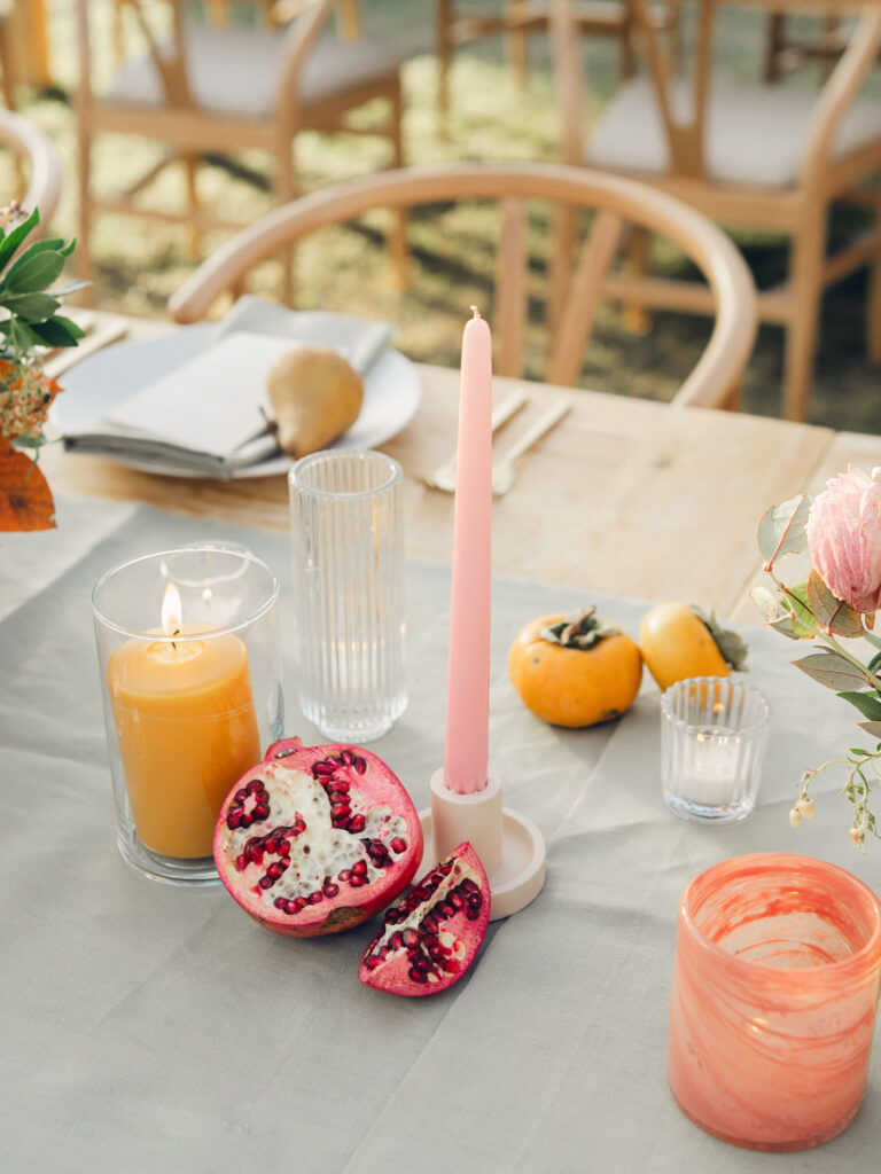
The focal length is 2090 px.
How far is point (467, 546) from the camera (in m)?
0.966
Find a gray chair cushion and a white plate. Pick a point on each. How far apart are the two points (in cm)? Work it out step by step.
Gray chair cushion: at (252, 70), depth ≈ 309.0 cm
White plate: at (186, 344), depth ≈ 157.4 cm
Difference in the image plane ≈ 58.7 cm
Depth difference = 309.0 − 157.4 = 151.6 cm
Distance = √(difference in the image plane² + depth difference²) = √(58.7² + 151.6²) = 162.6 cm
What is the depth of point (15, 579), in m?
1.310
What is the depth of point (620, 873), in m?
1.073
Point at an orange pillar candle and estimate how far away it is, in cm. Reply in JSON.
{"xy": [182, 729], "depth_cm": 103.8}
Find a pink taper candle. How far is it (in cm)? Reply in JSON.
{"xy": [473, 571], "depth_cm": 97.1}
